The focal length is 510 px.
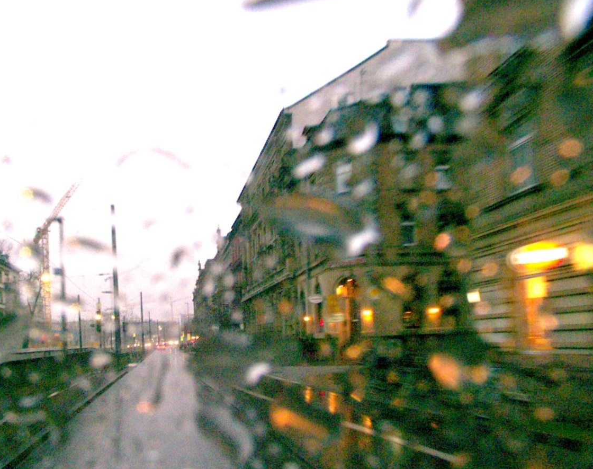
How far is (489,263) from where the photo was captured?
61.0 ft

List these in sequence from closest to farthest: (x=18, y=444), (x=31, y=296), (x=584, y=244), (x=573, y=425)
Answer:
(x=18, y=444)
(x=573, y=425)
(x=31, y=296)
(x=584, y=244)

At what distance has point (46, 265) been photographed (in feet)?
43.3

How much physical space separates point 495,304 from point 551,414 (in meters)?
8.08

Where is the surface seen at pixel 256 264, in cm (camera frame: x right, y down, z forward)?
(-492, 321, 5942)

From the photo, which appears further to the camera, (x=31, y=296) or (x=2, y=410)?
(x=31, y=296)

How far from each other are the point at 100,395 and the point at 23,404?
5.53 meters

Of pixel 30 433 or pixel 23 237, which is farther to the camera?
pixel 23 237

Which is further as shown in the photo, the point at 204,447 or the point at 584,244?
the point at 584,244

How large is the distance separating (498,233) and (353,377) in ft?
20.0

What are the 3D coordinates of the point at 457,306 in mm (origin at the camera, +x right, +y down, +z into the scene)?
(9298, 4568, 35018)

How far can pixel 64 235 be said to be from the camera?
13459mm

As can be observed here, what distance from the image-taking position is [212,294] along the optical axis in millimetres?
45523

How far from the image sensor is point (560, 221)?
15.9m

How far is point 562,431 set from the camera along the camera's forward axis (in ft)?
28.5

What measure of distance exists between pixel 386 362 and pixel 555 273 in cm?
481

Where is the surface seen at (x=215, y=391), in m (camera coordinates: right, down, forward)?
(-7.15, 13.50, 43.92)

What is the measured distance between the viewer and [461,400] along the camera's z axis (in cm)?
1079

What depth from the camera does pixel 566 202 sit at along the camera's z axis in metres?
15.6

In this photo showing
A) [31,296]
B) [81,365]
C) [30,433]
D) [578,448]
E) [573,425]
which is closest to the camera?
[30,433]

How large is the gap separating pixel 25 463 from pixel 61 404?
517cm

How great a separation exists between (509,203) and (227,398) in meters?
32.3

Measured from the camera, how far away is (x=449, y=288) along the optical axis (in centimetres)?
3503
